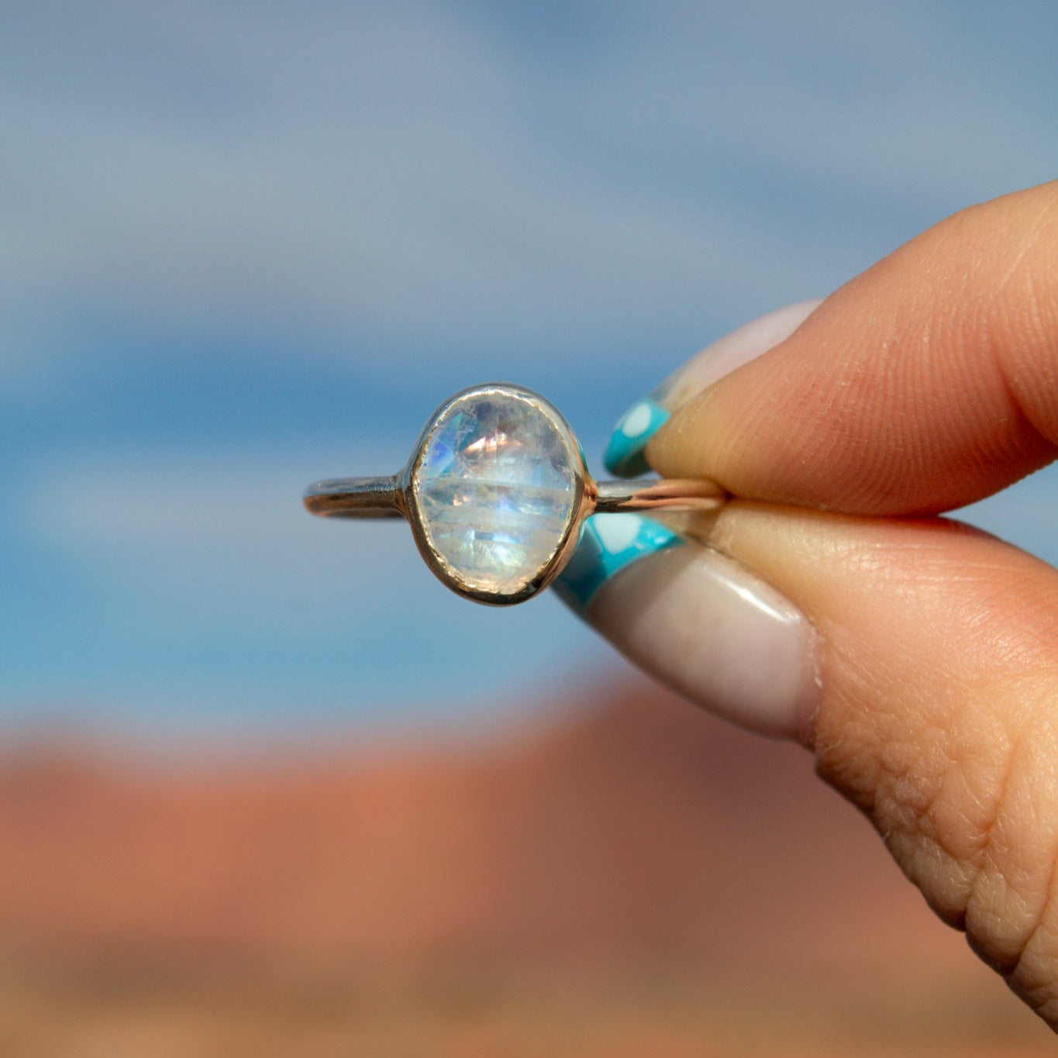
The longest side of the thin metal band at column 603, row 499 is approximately 2 centimetres.
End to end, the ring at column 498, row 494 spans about 2 centimetres.
